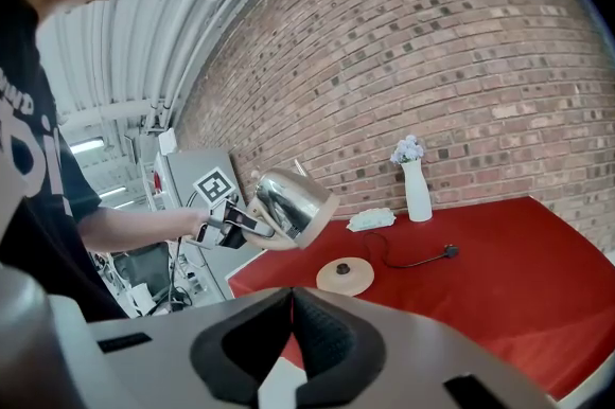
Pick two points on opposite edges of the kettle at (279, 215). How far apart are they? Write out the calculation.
Real span: about 19.3 cm
Edge pixels: (255, 244), (313, 179)
Span in pixels = sqrt((313 - 255)^2 + (244 - 179)^2) = 87 px
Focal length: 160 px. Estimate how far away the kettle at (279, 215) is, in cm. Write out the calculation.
Distance = focal length * real span / span in pixels = 160 * 19.3 / 87 = 35.5 cm
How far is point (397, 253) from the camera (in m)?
0.421
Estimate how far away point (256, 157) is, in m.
1.184
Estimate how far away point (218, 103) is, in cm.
127.5
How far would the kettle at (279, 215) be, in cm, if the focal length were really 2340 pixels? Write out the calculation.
Distance = focal length * real span / span in pixels = 2340 * 19.3 / 87 = 519.1 cm
